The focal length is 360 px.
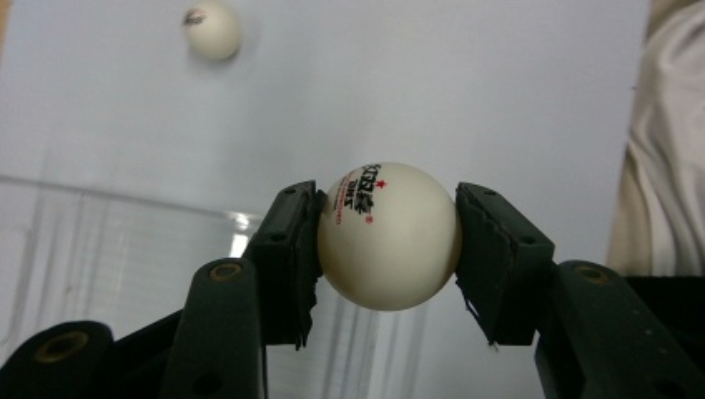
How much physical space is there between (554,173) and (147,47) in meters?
0.331

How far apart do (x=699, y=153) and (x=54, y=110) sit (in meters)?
0.517

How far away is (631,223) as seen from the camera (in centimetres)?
30.3

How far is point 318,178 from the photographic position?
275mm

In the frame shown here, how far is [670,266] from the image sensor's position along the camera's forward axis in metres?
0.306

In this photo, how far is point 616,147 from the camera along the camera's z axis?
258 mm

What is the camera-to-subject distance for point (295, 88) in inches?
10.97

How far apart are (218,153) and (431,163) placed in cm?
16.4

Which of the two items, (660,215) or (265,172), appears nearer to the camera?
(265,172)

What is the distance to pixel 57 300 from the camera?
0.946 feet

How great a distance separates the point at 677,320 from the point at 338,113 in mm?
318

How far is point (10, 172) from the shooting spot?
0.296 meters

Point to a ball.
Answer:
(389,235)

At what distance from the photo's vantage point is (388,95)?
0.894 ft

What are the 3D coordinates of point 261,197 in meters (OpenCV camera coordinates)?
(-0.070, -0.002, 0.278)

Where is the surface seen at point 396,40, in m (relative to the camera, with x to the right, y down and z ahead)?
(0.033, -0.121, 0.273)

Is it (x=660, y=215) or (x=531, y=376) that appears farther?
(x=660, y=215)
